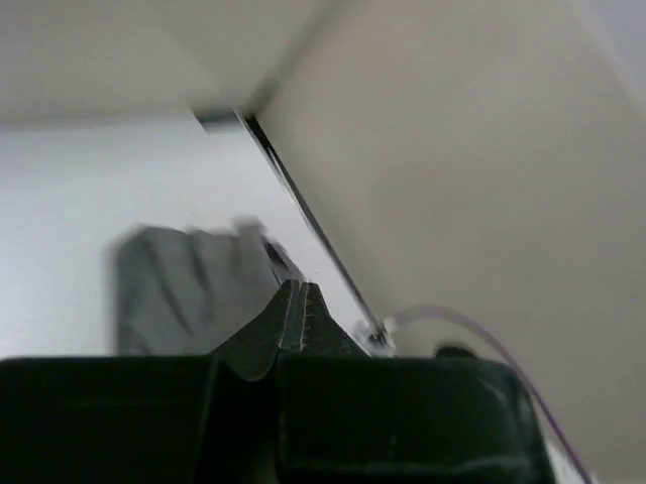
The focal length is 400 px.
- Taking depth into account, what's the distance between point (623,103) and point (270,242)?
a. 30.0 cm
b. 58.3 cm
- b
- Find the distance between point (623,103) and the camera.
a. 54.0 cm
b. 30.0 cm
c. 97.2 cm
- a
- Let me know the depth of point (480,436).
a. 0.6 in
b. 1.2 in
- b
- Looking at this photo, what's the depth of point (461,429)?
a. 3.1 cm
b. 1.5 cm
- a
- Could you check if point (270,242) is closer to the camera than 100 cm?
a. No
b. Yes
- b
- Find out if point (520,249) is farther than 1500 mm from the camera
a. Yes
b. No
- b
